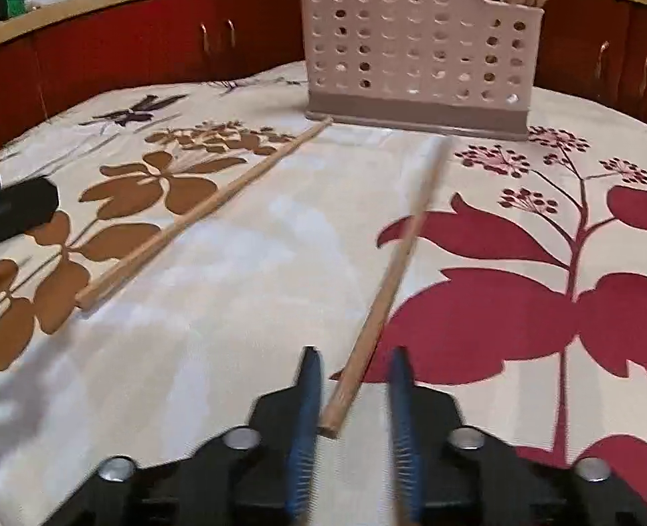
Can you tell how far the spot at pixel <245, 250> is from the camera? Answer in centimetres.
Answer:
19.1 cm
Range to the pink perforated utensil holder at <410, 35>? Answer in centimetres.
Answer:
26.4 cm
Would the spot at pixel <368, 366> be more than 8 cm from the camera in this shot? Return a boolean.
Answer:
true
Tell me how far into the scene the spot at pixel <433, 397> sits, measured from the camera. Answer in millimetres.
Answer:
96 mm
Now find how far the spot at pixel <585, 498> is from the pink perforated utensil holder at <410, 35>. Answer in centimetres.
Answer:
29.7 cm
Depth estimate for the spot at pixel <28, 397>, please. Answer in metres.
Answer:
0.126 m
